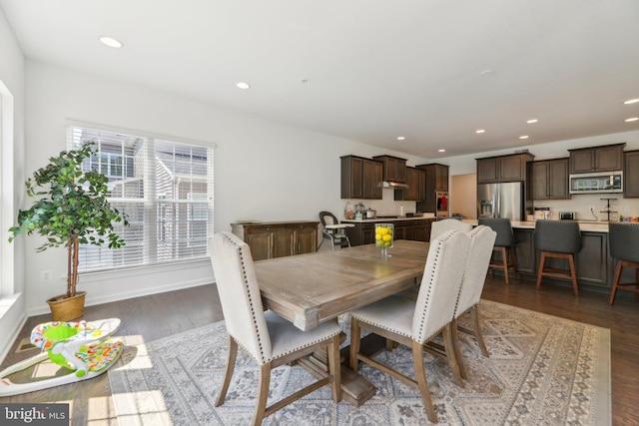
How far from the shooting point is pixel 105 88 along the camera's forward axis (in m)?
3.16

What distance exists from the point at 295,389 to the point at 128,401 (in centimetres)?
98

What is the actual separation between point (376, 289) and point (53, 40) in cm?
349

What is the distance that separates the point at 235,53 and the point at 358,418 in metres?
3.04

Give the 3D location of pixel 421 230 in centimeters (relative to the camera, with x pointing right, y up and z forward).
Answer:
(263, -46, 696)

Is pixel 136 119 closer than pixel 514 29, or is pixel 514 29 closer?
pixel 514 29

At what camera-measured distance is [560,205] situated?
19.7 feet

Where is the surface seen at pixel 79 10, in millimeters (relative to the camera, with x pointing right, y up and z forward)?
(-1831, 1546, 2066)

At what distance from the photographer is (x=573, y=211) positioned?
19.1 ft

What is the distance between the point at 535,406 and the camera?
1.55 meters

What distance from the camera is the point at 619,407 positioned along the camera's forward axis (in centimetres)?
155

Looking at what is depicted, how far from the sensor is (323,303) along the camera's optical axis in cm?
123

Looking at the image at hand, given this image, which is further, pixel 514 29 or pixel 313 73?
pixel 313 73

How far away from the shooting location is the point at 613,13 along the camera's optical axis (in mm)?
1992

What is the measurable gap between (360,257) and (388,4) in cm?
191

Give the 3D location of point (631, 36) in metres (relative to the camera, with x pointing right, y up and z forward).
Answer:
(2.61, 1.48, 2.26)

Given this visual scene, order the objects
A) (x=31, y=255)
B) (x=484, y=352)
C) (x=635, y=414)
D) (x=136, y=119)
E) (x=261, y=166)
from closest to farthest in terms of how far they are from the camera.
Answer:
(x=635, y=414) → (x=484, y=352) → (x=31, y=255) → (x=136, y=119) → (x=261, y=166)

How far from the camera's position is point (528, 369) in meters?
1.90

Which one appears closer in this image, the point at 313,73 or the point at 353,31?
the point at 353,31

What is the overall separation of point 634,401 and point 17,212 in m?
4.85

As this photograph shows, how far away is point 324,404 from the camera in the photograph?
5.17 ft

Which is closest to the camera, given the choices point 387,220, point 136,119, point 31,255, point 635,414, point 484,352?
point 635,414

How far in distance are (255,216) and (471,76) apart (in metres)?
3.47
